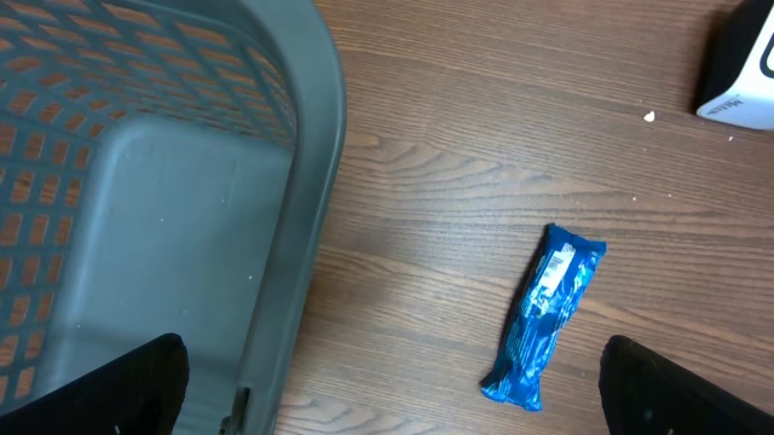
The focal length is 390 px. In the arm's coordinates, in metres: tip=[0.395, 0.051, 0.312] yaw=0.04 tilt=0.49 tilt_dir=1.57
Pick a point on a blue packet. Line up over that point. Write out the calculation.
Blue packet: at (571, 254)
Going straight down, the gripper lands at: (381, 261)
Error right in the picture ≈ 0.187 m
Error up in the picture ≈ 0.012 m
Picture right, in the arm's axes = (cos(yaw), sin(yaw)) = (cos(0.04), sin(0.04)) = (0.999, 0.040)
Picture up, in the arm's axes = (-sin(yaw), cos(yaw)) = (-0.040, 0.999)
Move = error right × picture right + error up × picture up = 0.187 × (0.999, 0.040) + 0.012 × (-0.040, 0.999) = (0.186, 0.019) m
New position = tip + move = (0.395, 0.051) + (0.186, 0.019) = (0.581, 0.070) m
Length of the move = √(0.186² + 0.019²) = 0.187 m
Lined up to begin with (within 0.02 m)? 0.187 ≥ 0.02, so no
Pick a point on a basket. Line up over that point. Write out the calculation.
Basket: at (173, 104)
Going straight down, the gripper lands at: (381, 261)
Error right in the picture ≈ -0.187 m
Error up in the picture ≈ 0.144 m
Picture right, in the arm's axes = (cos(yaw), sin(yaw)) = (cos(0.04), sin(0.04)) = (0.999, 0.040)
Picture up, in the arm's axes = (-sin(yaw), cos(yaw)) = (-0.040, 0.999)
Move = error right × picture right + error up × picture up = -0.187 × (0.999, 0.040) + 0.144 × (-0.040, 0.999) = (-0.193, 0.136) m
New position = tip + move = (0.395, 0.051) + (-0.193, 0.136) = (0.202, 0.187) m
Length of the move = √((-0.193)² + 0.136²) = 0.236 m
Lined up to begin with (within 0.02 m)? 0.236 ≥ 0.02, so no
